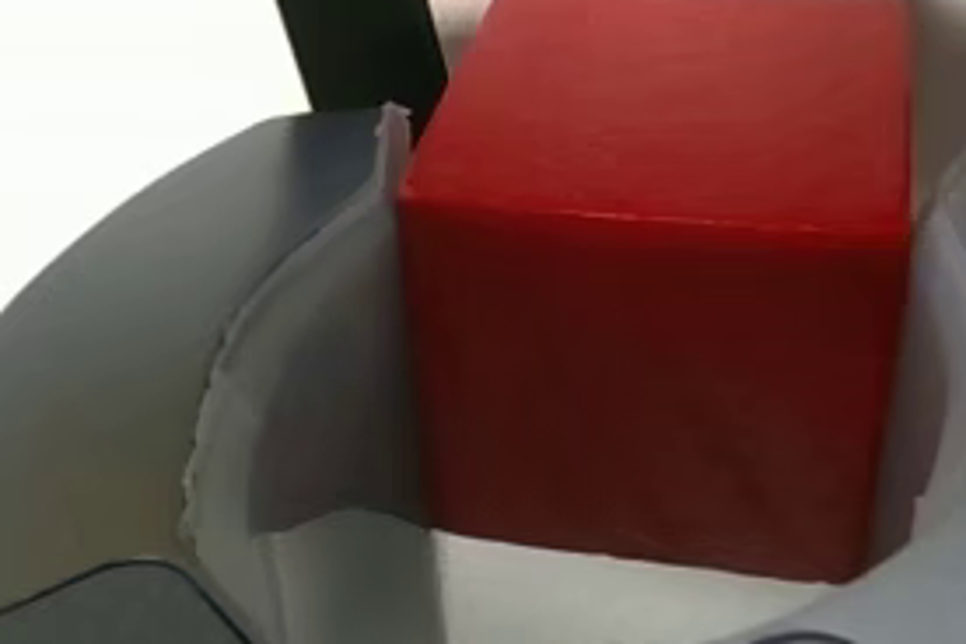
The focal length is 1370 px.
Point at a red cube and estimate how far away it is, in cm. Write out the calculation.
Pixel: (656, 187)
Endpoints: (404, 261), (903, 288)
Size in pixels = sqrt((903 - 404)^2 + (288 - 261)^2) = 500 px
True size: about 3.8 cm
Distance = focal length * true size / size in pixels = 1370 * 3.8 / 500 = 10.4 cm
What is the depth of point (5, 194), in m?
0.190
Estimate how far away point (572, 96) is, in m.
0.118
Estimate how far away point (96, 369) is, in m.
0.089
